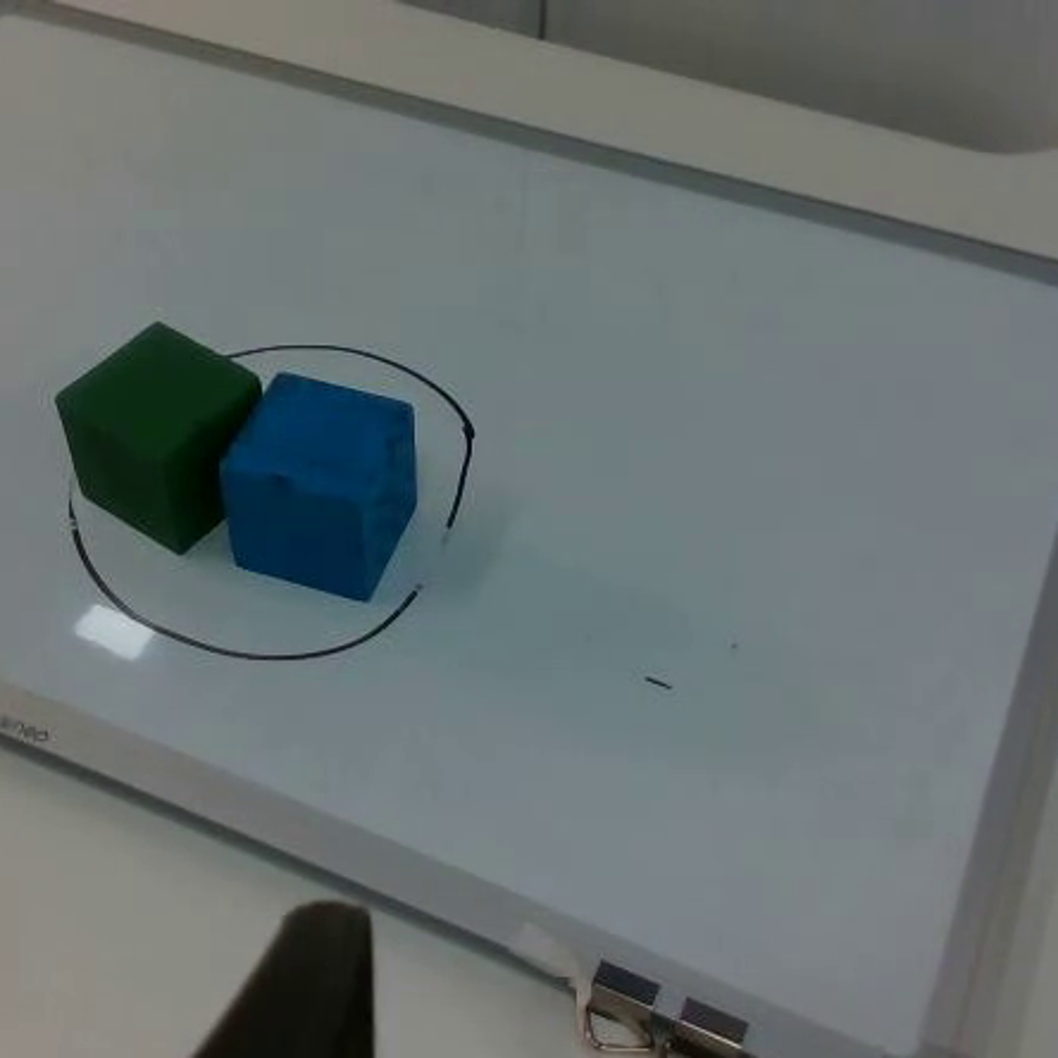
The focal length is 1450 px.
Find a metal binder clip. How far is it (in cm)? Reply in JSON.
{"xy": [706, 1035], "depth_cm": 38.9}
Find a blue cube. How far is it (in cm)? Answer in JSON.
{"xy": [320, 470], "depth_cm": 45.8}
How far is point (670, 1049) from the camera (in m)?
0.392
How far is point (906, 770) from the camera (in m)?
0.447
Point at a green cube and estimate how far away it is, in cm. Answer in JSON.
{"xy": [156, 415], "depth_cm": 48.0}
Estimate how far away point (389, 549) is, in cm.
49.5
